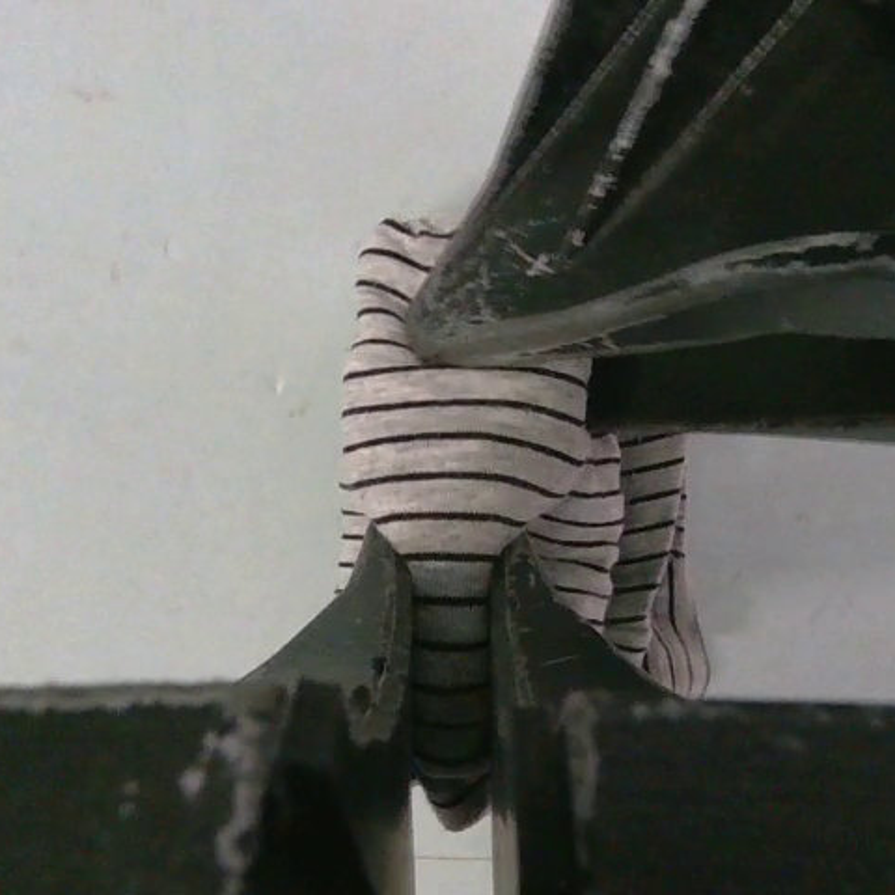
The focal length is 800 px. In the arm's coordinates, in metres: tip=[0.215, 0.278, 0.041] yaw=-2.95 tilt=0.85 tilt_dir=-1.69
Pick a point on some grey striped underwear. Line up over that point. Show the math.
Grey striped underwear: at (478, 465)
Going straight down, the gripper lands at: (412, 517)
Offset right in the picture ≈ -0.007 m (as if seen from straight overhead; perspective puts the point's pixel right of the landing spot)
Offset up in the picture ≈ 0.018 m
Picture right, in the arm's axes = (cos(yaw), sin(yaw)) = (cos(-2.95), sin(-2.95)) = (-0.982, -0.190)
Picture up, in the arm's axes = (-sin(yaw), cos(yaw)) = (0.190, -0.982)
Move = offset right * picture right + offset up * picture up = -0.007 * (-0.982, -0.190) + 0.018 * (0.190, -0.982) = (0.010, -0.016) m
Target = tip + move = (0.215, 0.278) + (0.010, -0.016) = (0.225, 0.262) m
Distance to move = sqrt(0.010^2 + (-0.016)^2) = 0.019 m
Lined up already (within 0.02 m)? 0.019 < 0.02, so yes
